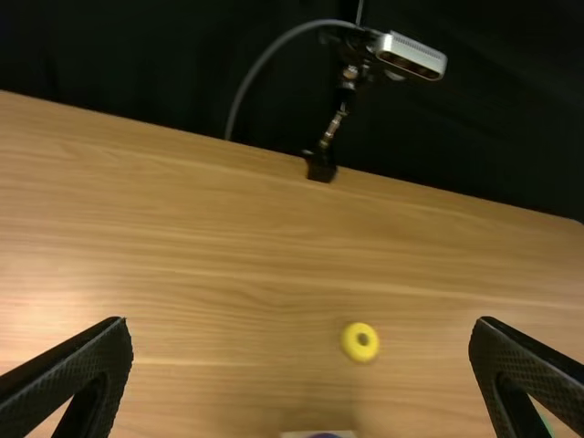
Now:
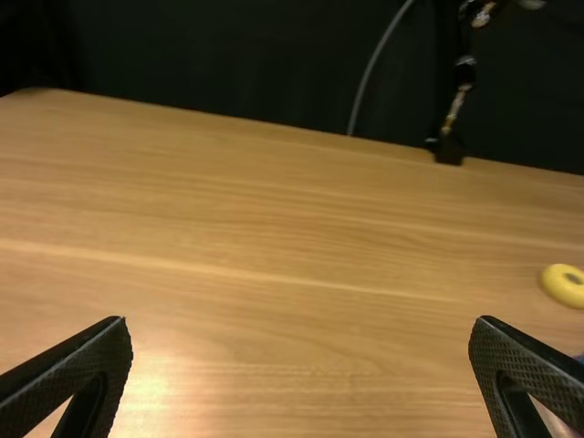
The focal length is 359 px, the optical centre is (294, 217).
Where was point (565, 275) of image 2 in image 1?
[357, 335]
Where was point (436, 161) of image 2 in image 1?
[307, 177]
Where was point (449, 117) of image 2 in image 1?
[327, 134]
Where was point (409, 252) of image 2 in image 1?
[239, 311]
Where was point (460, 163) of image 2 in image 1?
[329, 181]
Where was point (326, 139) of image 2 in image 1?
[200, 146]
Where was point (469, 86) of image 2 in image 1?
[346, 112]
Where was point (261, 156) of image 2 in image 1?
[119, 182]
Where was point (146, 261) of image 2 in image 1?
out of view
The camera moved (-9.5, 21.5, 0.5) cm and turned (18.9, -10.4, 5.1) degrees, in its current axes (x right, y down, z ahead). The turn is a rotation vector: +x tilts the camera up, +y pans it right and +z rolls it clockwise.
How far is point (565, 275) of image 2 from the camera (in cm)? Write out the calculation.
Match in image 1: (357, 335)
Lens distortion: small
Without the rotation = (357, 335) rotated by (-18.9, 10.4, -5.1) degrees = (467, 490)
Parallax in y = 490 − 275 = 215 px
Pixels from centre = 490 − 217 = 273 px
Depth = (focal length × move down − pixels from centre × move ahead) / parallax = (359 × 21.5 − 273 × 0.5) / 215 = (7718.5 − 136.5) / 215 = 7582 / 215 = 35.3 cm
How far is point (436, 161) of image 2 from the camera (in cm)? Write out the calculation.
Match in image 1: (307, 177)
Lens distortion: small
Without the rotation = (307, 177) rotated by (-18.9, 10.4, -5.1) degrees = (376, 293)
Parallax in y = 293 − 161 = 132 px
Pixels from centre = 293 − 217 = 76 px
Depth = (focal length × move down − pixels from centre × move ahead) / parallax = (359 × 21.5 − 76 × 0.5) / 132 = (7718.5 − 38) / 132 = 7680.5 / 132 = 58.2 cm
